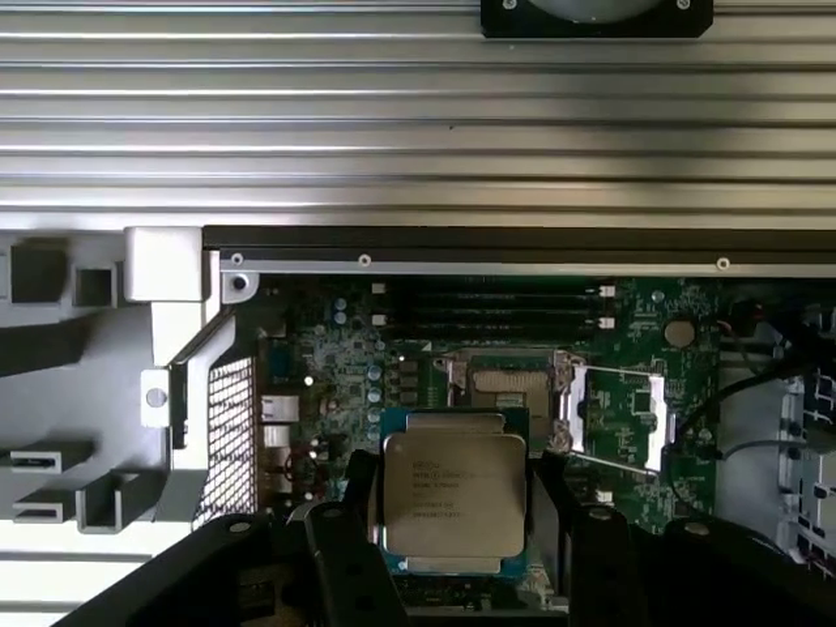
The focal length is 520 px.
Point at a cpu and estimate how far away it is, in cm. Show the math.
Location: (452, 497)
Edges: (449, 574), (452, 413)
Span in the image = sqrt((452 - 449)^2 + (574 - 413)^2) = 161 px
Actual span: about 4.3 cm
Depth = focal length * actual span / span in the image = 520 * 4.3 / 161 = 13.9 cm
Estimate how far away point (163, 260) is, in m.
0.20
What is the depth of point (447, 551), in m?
0.14
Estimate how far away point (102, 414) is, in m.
0.37
